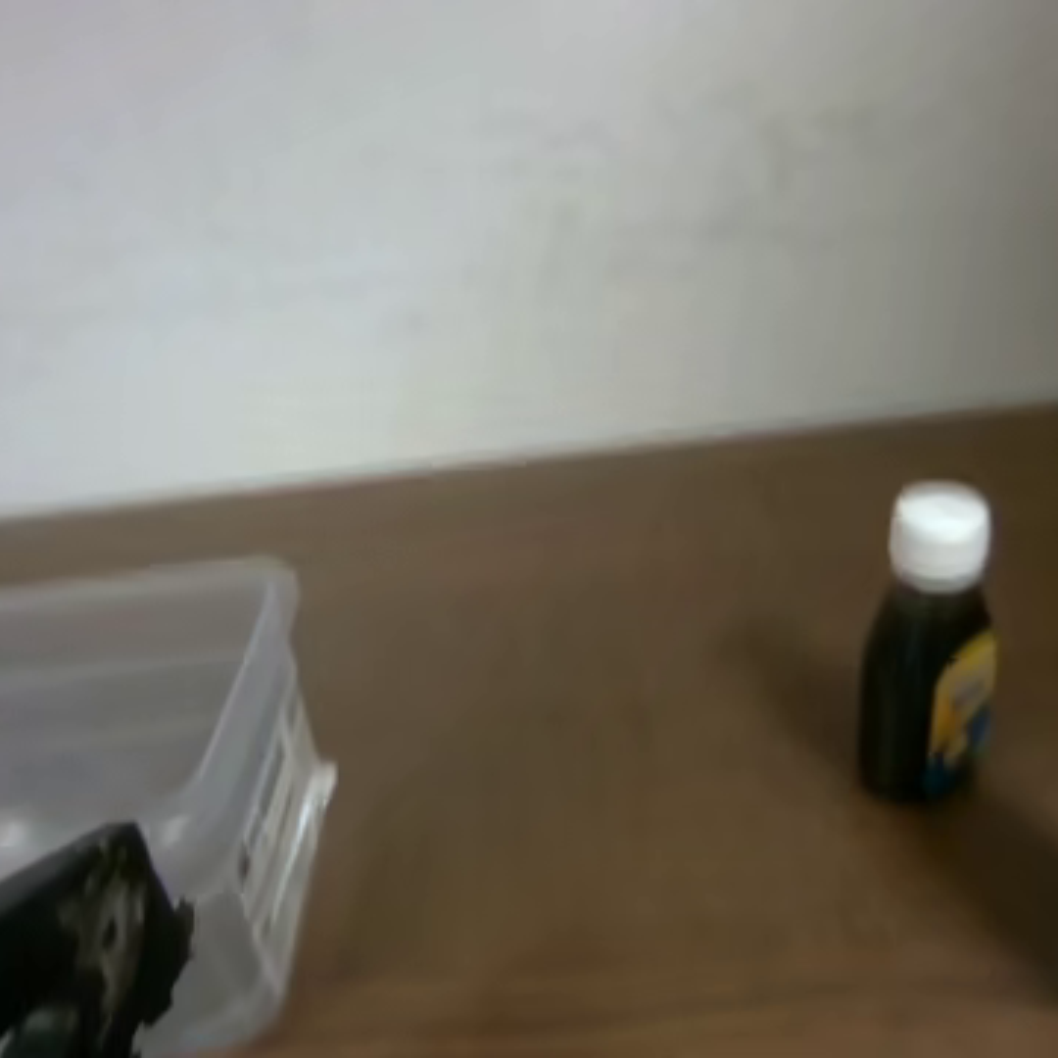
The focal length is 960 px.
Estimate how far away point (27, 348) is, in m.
0.599
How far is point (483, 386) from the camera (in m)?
0.635
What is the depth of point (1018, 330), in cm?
62.2
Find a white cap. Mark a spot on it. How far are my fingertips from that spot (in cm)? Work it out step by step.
Where the fingertips would meet: at (609, 875), depth ≈ 9.5 cm
White cap: at (944, 518), depth ≈ 29.9 cm
Ahead = object depth - fingertip depth = 29.9 - 9.5 = 20.4 cm
Right of the fingertips ≈ 10.5 cm
Down from the fingertips ≈ -3.7 cm
Total distance = √(ahead² + right² + down²) = √(20.4² + 10.5² + (-3.7)²) = 23.2 cm
